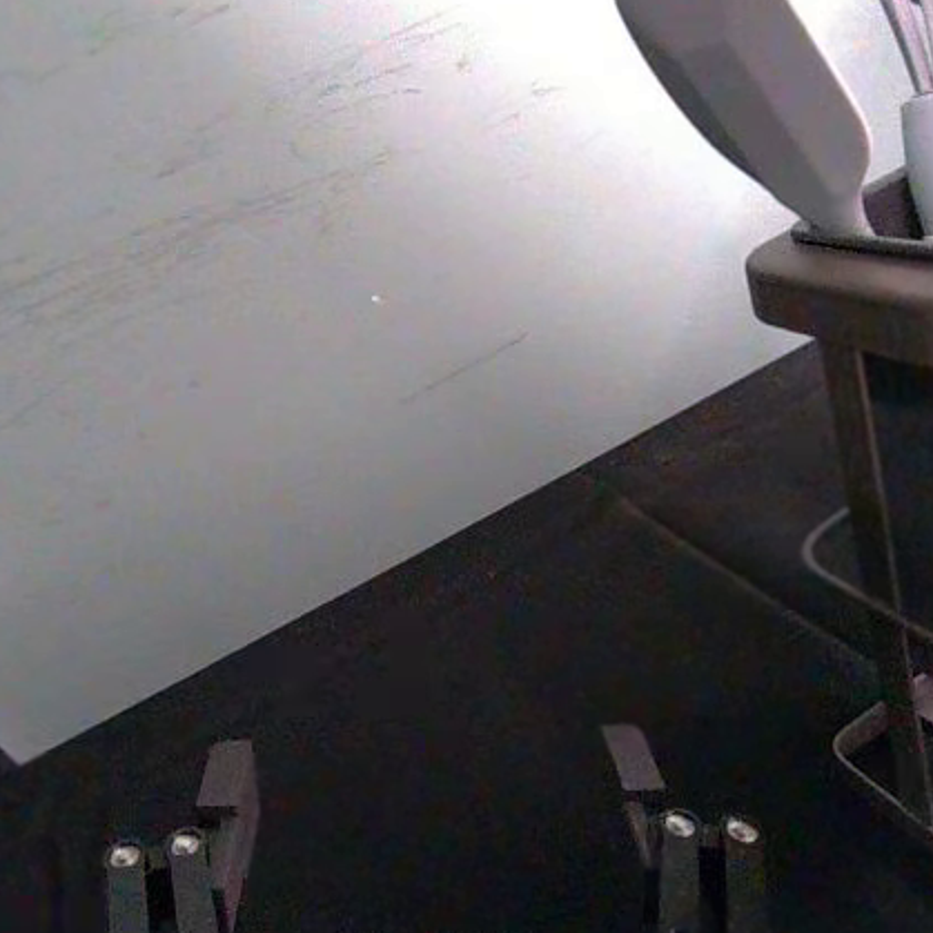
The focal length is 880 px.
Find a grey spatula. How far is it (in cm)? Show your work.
Position in the image: (718, 32)
Edges: (695, 123), (815, 46)
Span in pixels = √((815 − 695)² + (123 − 46)²) = 143 px
Real span ≈ 2.4 cm
Distance from the camera = focal length × real span ÷ span in pixels = 880 × 2.4 ÷ 143 = 14.8 cm
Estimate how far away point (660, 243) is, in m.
0.78
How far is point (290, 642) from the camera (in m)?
0.42
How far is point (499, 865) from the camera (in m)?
0.27
